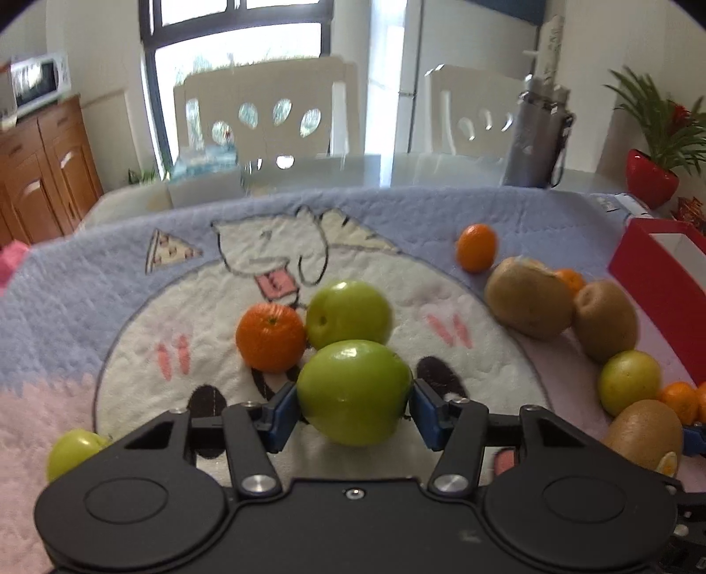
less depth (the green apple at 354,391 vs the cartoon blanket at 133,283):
the green apple
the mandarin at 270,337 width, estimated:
4 centimeters
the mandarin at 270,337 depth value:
18 centimeters
